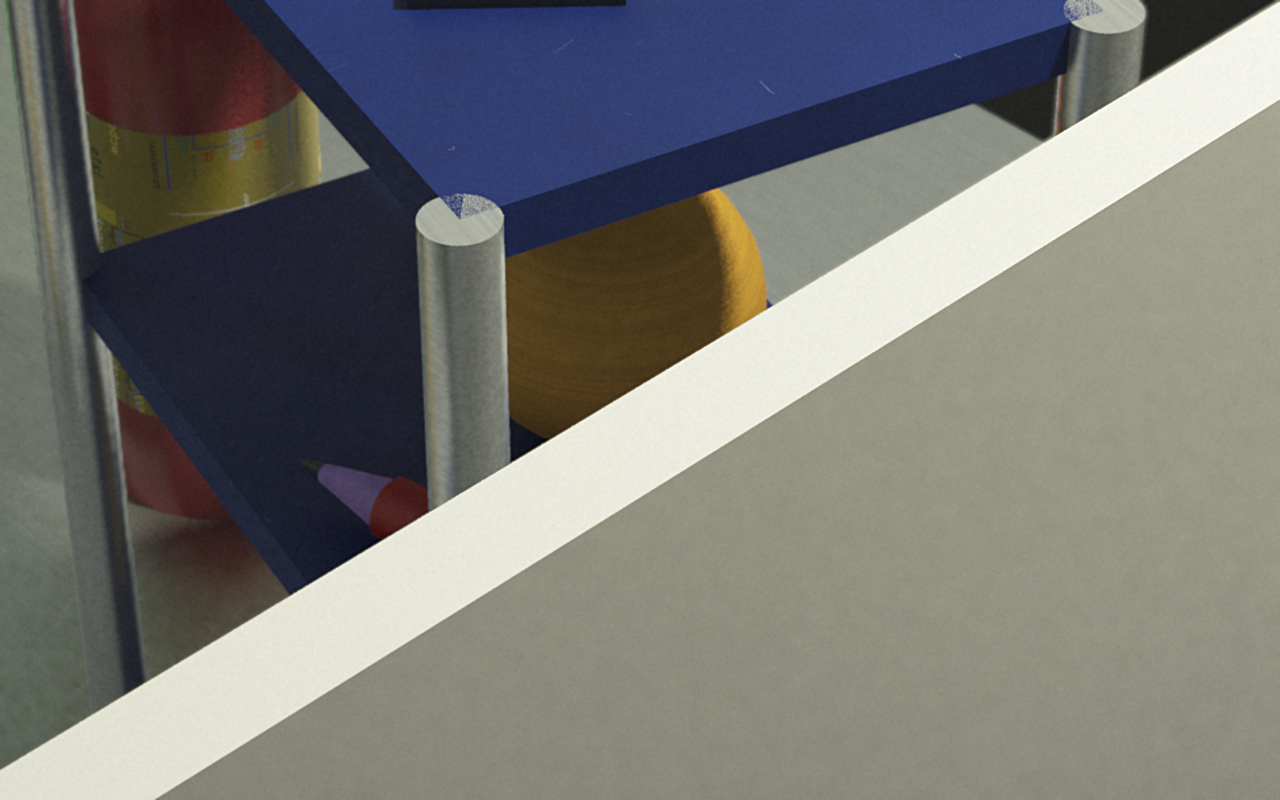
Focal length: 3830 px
Let me know the depth of the spot at pixel 194,684.
(A) 0.565 m
(B) 0.340 m
Answer: A
From the spot at pixel 105,460, how far is the spot at pixel 491,464?
(A) 0.612 m
(B) 0.298 m
Answer: B
Work out how far the spot at pixel 819,317 is from the camera's viewpoint.
(A) 0.635 m
(B) 1.062 m
(C) 0.379 m
(D) 1.778 m
Answer: A
The spot at pixel 491,464 closer than 0.3 m to the lens?
(A) No
(B) Yes
Answer: A
